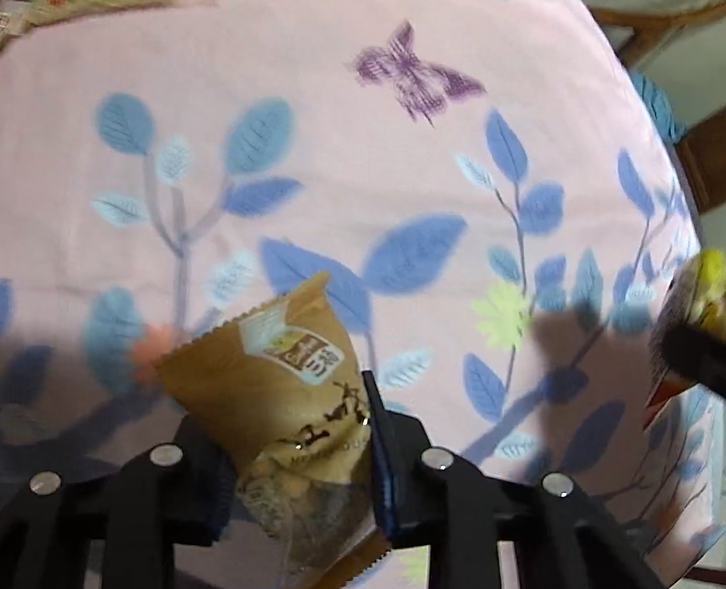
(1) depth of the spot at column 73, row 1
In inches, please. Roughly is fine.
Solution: 5 inches
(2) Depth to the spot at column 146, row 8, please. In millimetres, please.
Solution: 165 millimetres
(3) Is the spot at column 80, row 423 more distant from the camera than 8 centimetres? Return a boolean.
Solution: true
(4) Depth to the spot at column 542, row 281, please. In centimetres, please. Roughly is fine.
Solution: 19 centimetres
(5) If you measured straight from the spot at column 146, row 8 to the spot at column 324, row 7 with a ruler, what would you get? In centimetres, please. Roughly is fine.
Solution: 10 centimetres
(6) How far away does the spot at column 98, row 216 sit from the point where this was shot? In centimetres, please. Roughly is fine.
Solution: 14 centimetres
